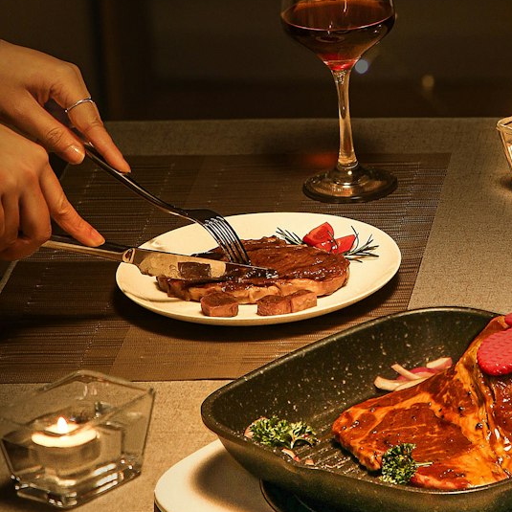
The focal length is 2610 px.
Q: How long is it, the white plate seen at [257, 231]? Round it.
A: I'd put the white plate seen at [257, 231] at 0.2 m.
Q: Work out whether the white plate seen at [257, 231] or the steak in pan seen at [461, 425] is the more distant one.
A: The more distant is the white plate.
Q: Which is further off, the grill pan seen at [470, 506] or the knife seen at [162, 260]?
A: The knife sits farther back.
